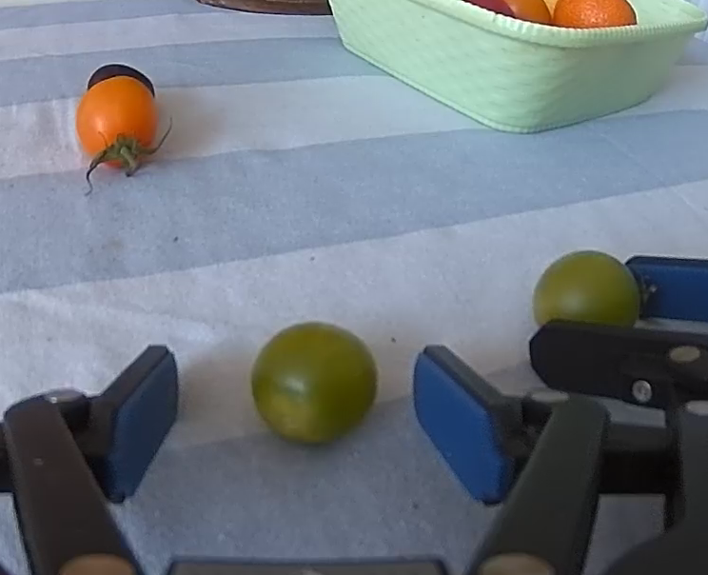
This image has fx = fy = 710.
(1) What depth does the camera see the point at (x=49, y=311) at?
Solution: Roughly 7.2 inches.
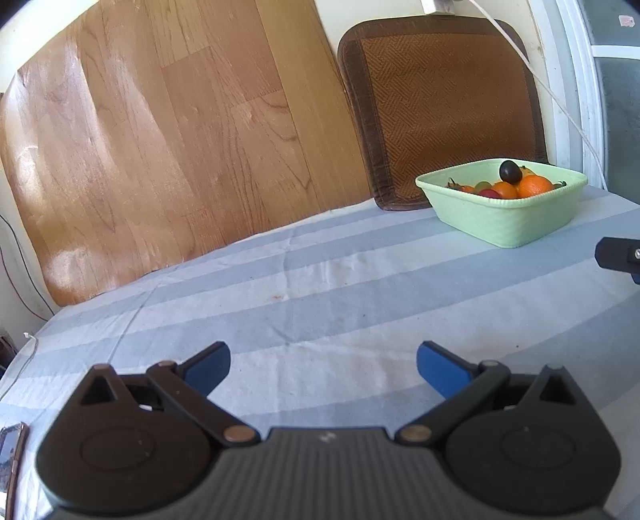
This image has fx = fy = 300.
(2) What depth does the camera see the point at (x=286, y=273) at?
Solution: Roughly 12.9 inches.
